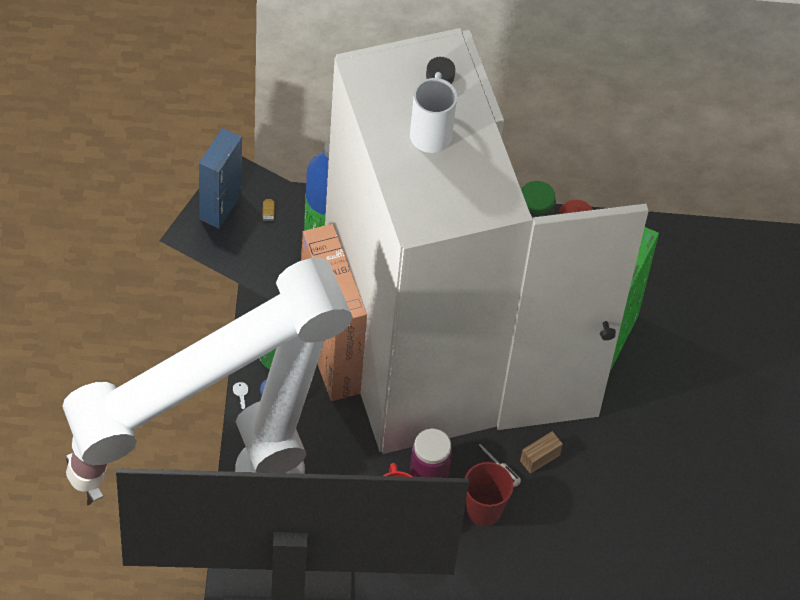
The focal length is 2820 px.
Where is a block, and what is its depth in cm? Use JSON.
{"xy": [541, 452], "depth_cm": 495.4}
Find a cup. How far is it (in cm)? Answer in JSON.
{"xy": [487, 492], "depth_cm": 493.9}
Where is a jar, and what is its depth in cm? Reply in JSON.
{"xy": [431, 454], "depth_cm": 486.6}
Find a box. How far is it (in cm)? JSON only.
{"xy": [220, 178], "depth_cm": 506.6}
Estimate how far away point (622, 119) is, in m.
5.43
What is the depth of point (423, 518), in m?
4.54
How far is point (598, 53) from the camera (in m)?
5.25
